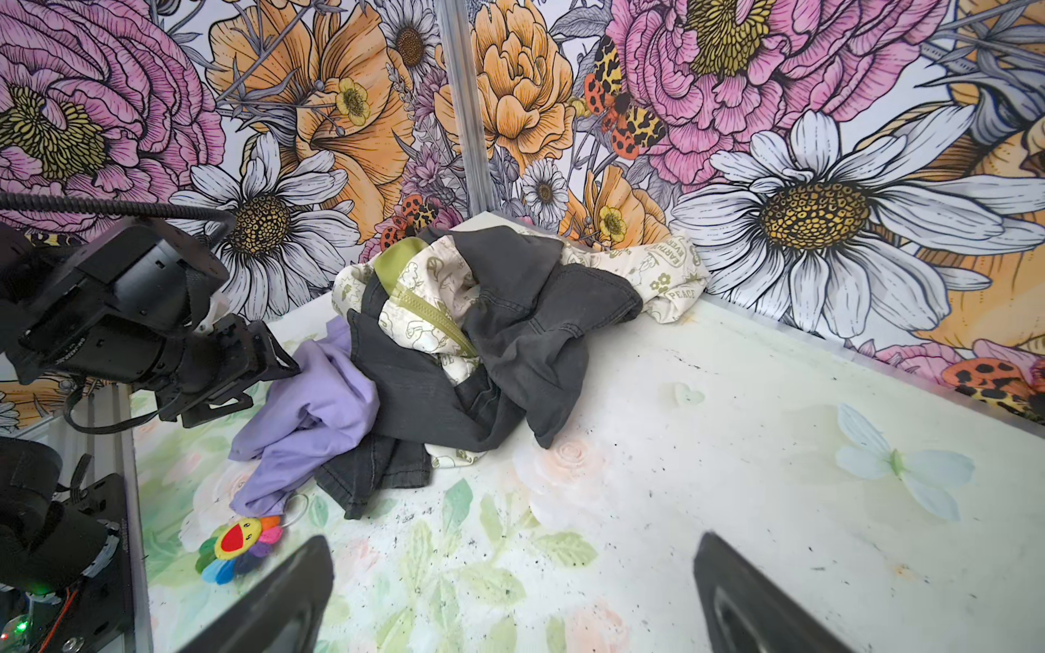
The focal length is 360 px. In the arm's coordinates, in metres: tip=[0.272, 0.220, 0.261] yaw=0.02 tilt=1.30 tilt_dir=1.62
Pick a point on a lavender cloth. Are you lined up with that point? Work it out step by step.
Lavender cloth: at (313, 420)
Where the gripper would land, going straight down: below the picture
Offset right in the picture ≈ -0.221 m
Offset up in the picture ≈ 0.196 m
Picture right, in the arm's axes = (cos(yaw), sin(yaw)) = (cos(0.02), sin(0.02)) = (1.000, 0.020)
Picture up, in the arm's axes = (-sin(yaw), cos(yaw)) = (-0.020, 1.000)
Move = offset right * picture right + offset up * picture up = -0.221 * (1.000, 0.020) + 0.196 * (-0.020, 1.000) = (-0.225, 0.192) m
Goal = tip + move = (0.272, 0.220) + (-0.225, 0.192) = (0.047, 0.412) m
Distance to move = sqrt((-0.225)^2 + 0.192^2) = 0.296 m
Lined up (within 0.02 m)? 0.296 >= 0.02, so no
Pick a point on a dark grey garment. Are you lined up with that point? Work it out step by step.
Dark grey garment: at (542, 302)
Where the gripper would land, going straight down: below the picture
Offset right in the picture ≈ 0.025 m
Offset up in the picture ≈ 0.346 m
Picture right, in the arm's axes = (cos(yaw), sin(yaw)) = (cos(0.02), sin(0.02)) = (1.000, 0.020)
Picture up, in the arm's axes = (-sin(yaw), cos(yaw)) = (-0.020, 1.000)
Move = offset right * picture right + offset up * picture up = 0.025 * (1.000, 0.020) + 0.346 * (-0.020, 1.000) = (0.018, 0.346) m
Goal = tip + move = (0.272, 0.220) + (0.018, 0.346) = (0.290, 0.566) m
Distance to move = sqrt(0.018^2 + 0.346^2) = 0.346 m
Lined up (within 0.02 m)? 0.346 >= 0.02, so no
